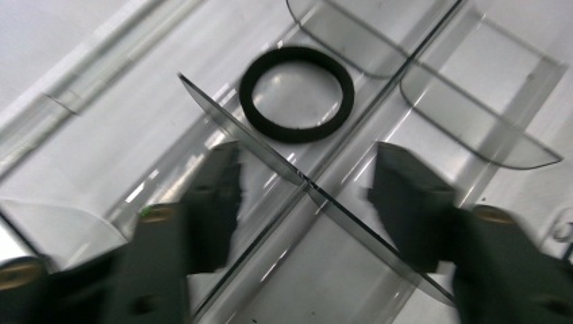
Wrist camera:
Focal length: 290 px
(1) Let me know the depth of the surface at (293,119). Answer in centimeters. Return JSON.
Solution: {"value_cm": 12.4}
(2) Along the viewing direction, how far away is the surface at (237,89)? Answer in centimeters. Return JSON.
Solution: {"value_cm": 12.7}
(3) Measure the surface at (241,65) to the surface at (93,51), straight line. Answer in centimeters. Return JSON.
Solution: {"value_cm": 6.9}
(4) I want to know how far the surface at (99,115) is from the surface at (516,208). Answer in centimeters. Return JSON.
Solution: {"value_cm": 17.8}
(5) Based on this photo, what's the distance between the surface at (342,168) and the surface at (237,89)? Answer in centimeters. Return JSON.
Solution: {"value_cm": 5.6}
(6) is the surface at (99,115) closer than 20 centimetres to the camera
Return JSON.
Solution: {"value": true}
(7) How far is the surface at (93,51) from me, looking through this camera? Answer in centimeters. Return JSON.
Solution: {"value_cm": 13.4}
